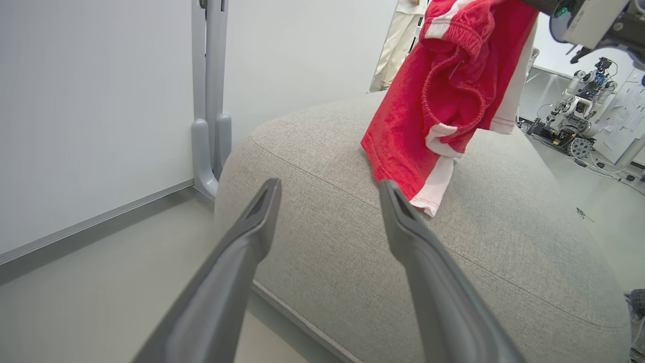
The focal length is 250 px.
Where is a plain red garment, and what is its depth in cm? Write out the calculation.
Position in the image: (444, 96)
Edge pixels: (401, 68), (512, 123)
Size in pixels = √((512 − 401)² + (123 − 68)²) = 124 px
Real size ≈ 14.2 cm
Depth = focal length × real size ÷ size in pixels = 250 × 14.2 ÷ 124 = 28.6 cm
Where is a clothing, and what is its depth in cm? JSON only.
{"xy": [401, 32], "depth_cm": 235.6}
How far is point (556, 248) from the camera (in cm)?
25.8
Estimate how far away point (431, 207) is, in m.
0.271
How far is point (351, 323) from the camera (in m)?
0.304
